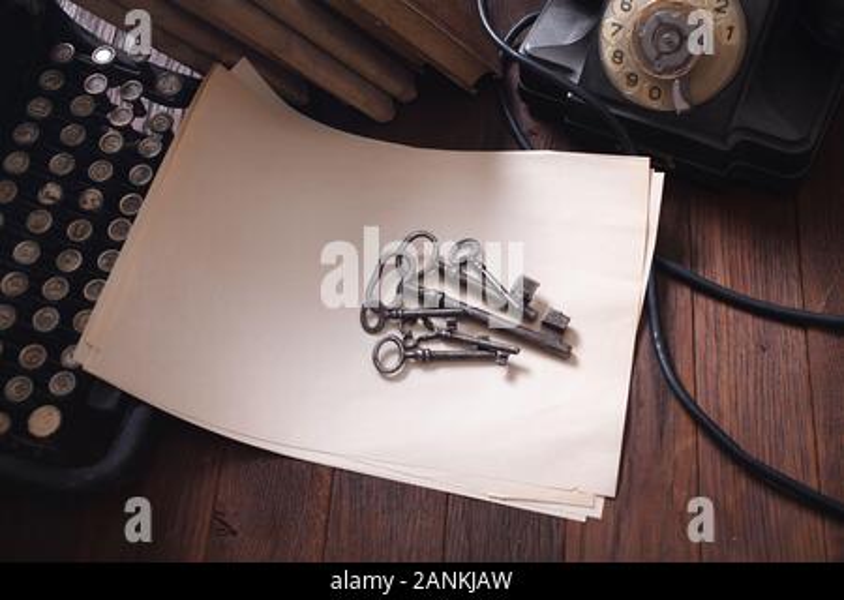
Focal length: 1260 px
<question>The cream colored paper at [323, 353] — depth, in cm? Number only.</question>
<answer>70.2</answer>
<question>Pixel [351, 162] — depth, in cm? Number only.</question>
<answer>75.8</answer>
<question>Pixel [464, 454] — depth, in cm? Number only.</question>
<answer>67.2</answer>
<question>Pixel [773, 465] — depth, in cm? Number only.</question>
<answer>66.2</answer>
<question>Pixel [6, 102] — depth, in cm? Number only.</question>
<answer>72.3</answer>
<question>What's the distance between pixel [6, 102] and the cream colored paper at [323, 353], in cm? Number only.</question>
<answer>23.3</answer>
